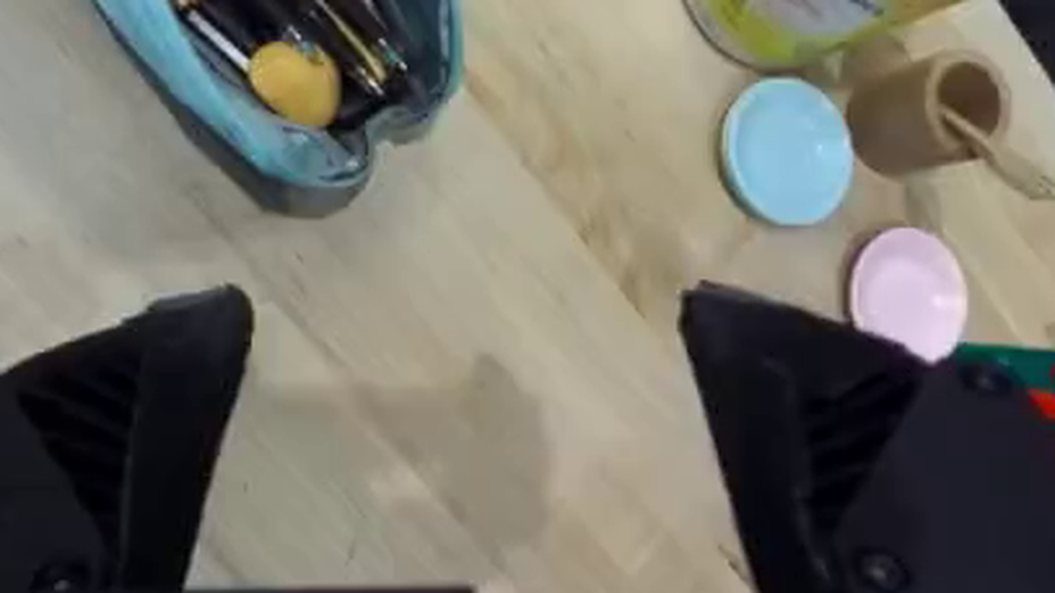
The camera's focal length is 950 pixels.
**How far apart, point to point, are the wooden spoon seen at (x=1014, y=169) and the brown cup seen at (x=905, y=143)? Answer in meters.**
0.059 meters

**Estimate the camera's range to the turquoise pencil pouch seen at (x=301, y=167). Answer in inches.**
14.2 inches

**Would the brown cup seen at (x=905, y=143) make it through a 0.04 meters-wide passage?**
No

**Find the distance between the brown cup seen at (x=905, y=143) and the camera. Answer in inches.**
19.9 inches

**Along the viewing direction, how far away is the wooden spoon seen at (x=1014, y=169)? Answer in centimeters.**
46.0 centimeters

